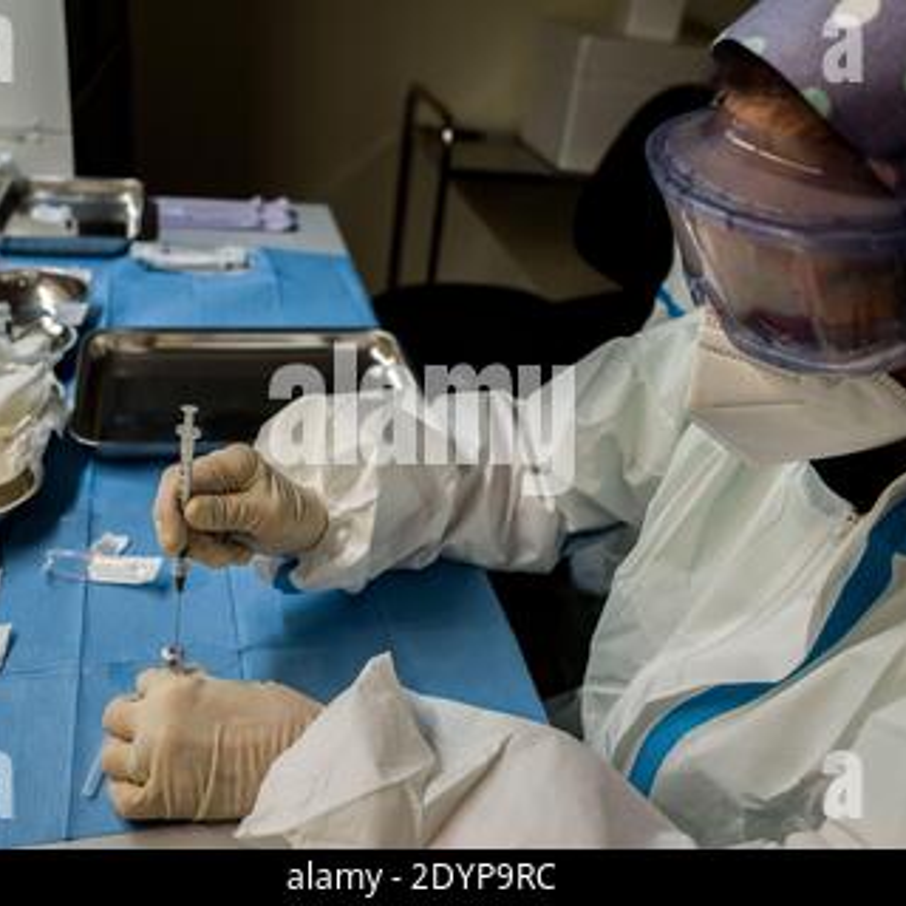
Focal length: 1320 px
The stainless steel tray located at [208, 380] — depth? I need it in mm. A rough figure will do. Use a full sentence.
The stainless steel tray located at [208, 380] sits 968 mm from the camera.
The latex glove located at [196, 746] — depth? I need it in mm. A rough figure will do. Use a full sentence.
The latex glove located at [196, 746] sits 615 mm from the camera.
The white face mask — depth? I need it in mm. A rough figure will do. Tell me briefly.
The white face mask sits 652 mm from the camera.
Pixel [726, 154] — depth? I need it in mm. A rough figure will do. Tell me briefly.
Pixel [726, 154] sits 615 mm from the camera.
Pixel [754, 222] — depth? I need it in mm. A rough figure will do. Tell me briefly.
Pixel [754, 222] sits 590 mm from the camera.
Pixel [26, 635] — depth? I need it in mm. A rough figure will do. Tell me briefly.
Pixel [26, 635] sits 695 mm from the camera.
